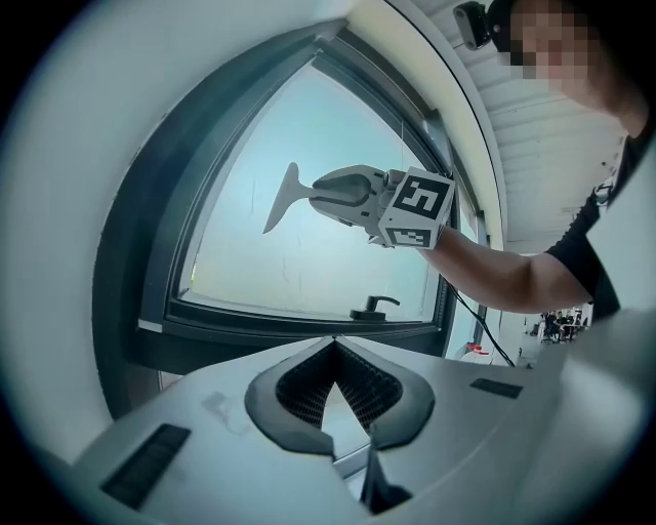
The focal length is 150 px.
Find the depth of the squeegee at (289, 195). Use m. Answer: About 0.246 m.
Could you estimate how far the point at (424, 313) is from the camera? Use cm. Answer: I'd say 58.2 cm.
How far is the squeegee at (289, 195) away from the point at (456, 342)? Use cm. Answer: Somewhere around 157.4 cm.
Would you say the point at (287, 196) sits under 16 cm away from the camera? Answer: No.
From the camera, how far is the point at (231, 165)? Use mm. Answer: The point at (231, 165) sits about 219 mm away.
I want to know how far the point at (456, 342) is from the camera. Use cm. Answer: 99.9 cm, roughly.
